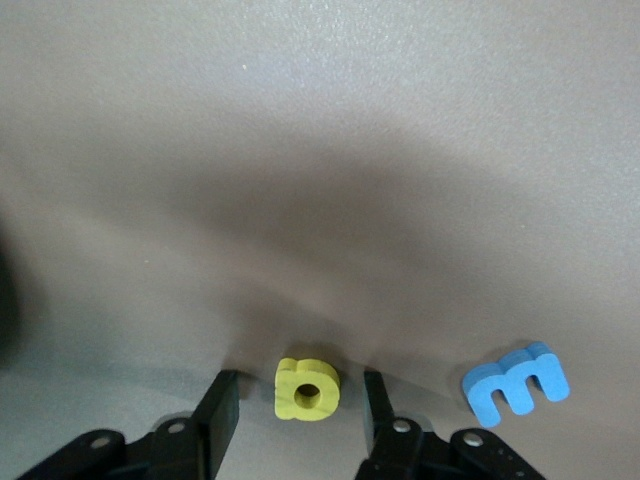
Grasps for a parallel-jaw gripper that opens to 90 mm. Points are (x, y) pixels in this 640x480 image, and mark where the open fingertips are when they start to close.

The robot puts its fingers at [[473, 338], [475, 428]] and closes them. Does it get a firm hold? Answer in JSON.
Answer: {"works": false, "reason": "slips"}

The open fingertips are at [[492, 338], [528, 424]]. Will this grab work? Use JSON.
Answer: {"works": true}

